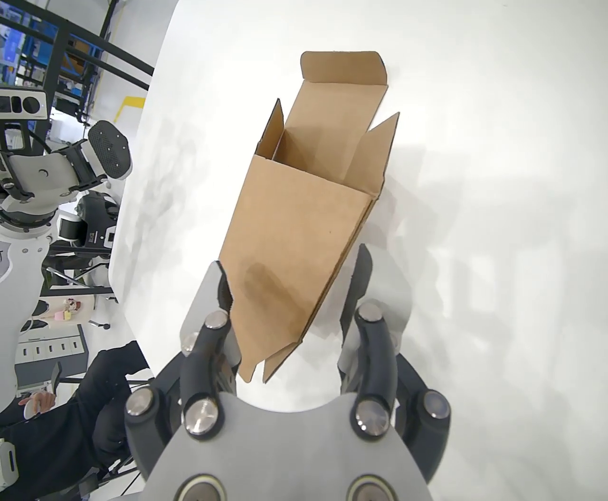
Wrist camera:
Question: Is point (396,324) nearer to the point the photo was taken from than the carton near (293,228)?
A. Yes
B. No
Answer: A. Yes

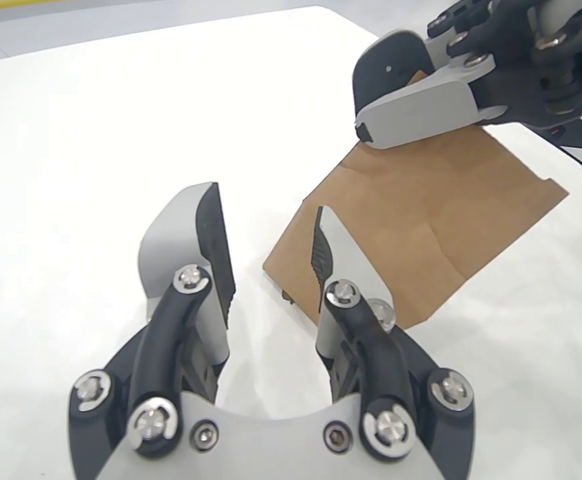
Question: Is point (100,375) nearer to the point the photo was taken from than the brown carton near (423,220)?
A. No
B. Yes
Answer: B. Yes

